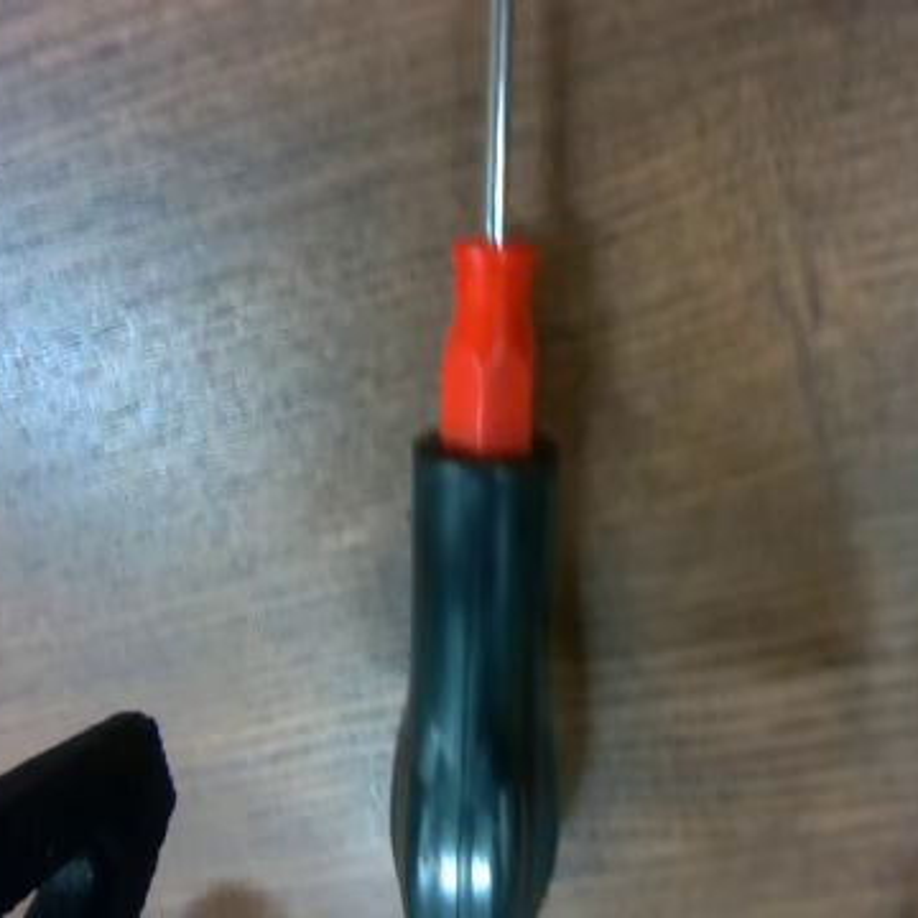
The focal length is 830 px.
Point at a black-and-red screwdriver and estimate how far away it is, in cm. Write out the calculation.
Location: (475, 768)
Opposite edges: (414, 459), (557, 459)
Size in pixels = 557 - 414 = 143 px
Physical size: about 1.7 cm
Depth = focal length * physical size / size in pixels = 830 * 1.7 / 143 = 9.9 cm
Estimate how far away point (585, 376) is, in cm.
10.6
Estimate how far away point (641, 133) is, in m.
0.10
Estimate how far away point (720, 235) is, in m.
0.10
